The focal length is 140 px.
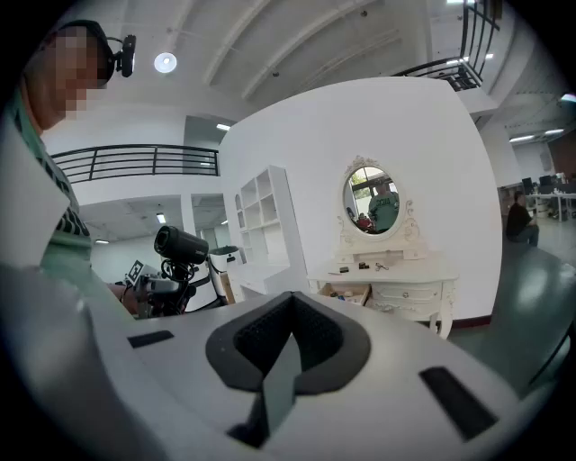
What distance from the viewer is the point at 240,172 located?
2435 millimetres

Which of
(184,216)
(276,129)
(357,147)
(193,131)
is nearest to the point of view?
(357,147)

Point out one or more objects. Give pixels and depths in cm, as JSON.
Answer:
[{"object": "hair dryer", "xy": [179, 242], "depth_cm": 25.3}, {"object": "drawer", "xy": [346, 293], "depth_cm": 84.4}]

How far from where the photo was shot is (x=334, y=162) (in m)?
1.192

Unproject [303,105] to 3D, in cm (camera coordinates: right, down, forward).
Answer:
(16.4, -146.3, 131.0)

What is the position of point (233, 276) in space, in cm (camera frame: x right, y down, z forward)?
(-76.6, 66.8, 171.1)

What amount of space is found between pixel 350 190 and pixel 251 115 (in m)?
2.318

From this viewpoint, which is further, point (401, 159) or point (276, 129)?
point (276, 129)

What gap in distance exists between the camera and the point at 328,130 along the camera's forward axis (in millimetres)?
1169

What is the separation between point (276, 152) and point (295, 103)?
0.691 m

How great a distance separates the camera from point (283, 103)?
1.516m

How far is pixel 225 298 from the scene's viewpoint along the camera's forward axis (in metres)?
2.125

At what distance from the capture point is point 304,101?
129.2 centimetres

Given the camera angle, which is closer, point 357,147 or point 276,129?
point 357,147

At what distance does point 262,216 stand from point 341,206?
3.089ft

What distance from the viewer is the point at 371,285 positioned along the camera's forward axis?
2.449 ft

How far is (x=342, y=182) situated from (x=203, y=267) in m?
2.431

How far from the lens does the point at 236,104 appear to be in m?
3.756
